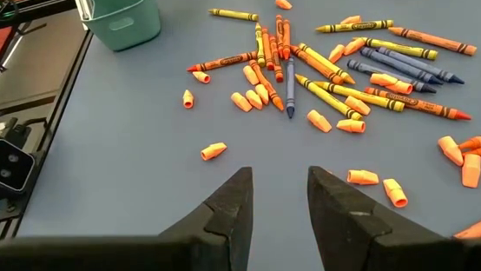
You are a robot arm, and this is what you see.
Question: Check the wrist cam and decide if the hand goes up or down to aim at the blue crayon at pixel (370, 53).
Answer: up

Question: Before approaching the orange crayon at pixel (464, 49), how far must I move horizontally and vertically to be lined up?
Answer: 0.209 m right, 0.038 m up

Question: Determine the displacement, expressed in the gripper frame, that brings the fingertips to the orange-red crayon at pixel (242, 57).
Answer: 0.025 m left, 0.022 m up, 0.272 m forward

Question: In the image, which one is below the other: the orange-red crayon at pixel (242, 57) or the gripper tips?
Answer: the gripper tips

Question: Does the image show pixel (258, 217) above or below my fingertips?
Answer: below

